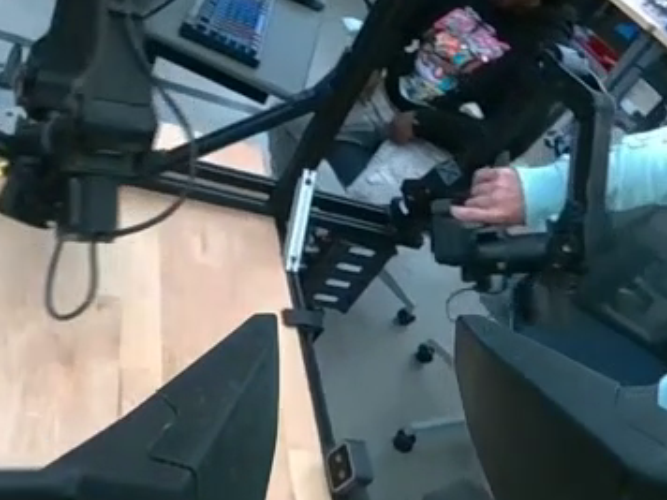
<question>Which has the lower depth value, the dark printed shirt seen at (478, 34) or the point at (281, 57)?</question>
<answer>the point at (281, 57)</answer>
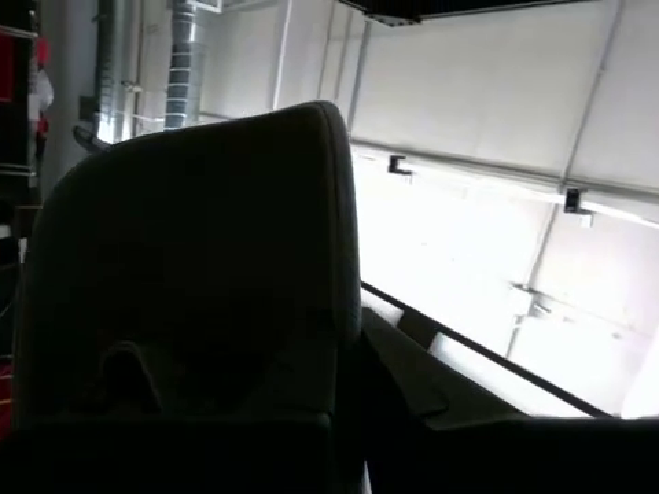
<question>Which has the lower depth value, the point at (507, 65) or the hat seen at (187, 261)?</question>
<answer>the hat seen at (187, 261)</answer>
